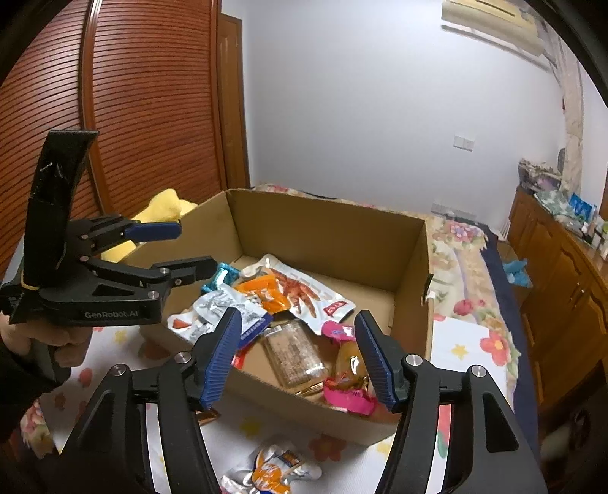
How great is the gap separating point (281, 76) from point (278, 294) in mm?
2069

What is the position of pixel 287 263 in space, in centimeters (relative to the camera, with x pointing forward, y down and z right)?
(38.3, 1.9, -1.7)

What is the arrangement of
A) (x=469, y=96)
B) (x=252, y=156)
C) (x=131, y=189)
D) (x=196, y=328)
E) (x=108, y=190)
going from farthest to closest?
(x=252, y=156)
(x=469, y=96)
(x=131, y=189)
(x=108, y=190)
(x=196, y=328)

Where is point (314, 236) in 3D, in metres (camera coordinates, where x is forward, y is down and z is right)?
(0.335, -0.022, 0.024)

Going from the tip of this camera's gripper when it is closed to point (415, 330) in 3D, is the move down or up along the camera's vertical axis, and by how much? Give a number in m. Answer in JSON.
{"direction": "down", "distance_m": 0.026}

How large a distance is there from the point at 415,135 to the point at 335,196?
0.92m

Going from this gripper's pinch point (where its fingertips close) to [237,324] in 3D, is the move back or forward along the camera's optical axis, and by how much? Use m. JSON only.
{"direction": "back", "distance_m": 0.020}

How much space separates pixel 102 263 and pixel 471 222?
2217 mm

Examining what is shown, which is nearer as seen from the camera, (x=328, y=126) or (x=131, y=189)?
(x=131, y=189)

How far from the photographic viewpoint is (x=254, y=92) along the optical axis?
5.926ft

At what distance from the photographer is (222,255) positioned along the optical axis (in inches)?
14.52

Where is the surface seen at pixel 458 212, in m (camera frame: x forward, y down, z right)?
(1.649, -0.338, 1.375)

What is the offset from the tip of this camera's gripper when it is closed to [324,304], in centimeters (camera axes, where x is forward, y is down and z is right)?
(16.6, 3.2, 3.3)

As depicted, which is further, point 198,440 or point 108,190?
point 108,190

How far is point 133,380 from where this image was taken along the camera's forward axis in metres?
0.06

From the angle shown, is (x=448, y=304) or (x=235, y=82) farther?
(x=235, y=82)

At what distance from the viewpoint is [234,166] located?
2.03 m

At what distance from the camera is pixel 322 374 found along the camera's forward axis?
0.21m

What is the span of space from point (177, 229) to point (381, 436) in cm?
24.8

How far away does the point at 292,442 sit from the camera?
16.7cm

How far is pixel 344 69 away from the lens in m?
1.41

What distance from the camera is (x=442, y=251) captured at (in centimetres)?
90.3

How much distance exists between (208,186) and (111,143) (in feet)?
1.97

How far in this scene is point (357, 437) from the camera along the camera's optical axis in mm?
135

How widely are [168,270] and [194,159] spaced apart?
107.3 centimetres

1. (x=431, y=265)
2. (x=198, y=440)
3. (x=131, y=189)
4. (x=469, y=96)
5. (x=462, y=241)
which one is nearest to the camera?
(x=198, y=440)

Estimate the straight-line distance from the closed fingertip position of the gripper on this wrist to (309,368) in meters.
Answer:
0.12
